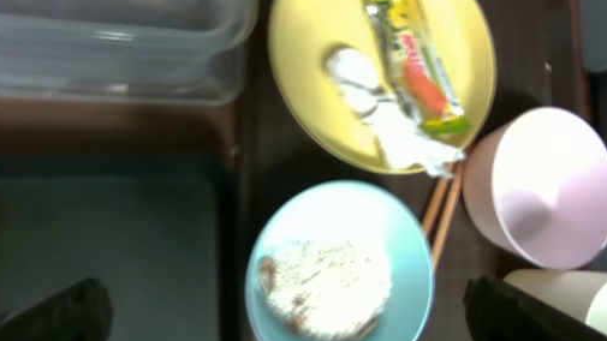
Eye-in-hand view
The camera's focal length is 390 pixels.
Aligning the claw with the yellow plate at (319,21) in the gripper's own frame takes 2.5 cm to the right and 3.7 cm up.
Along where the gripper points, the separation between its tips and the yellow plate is 23.8 cm.
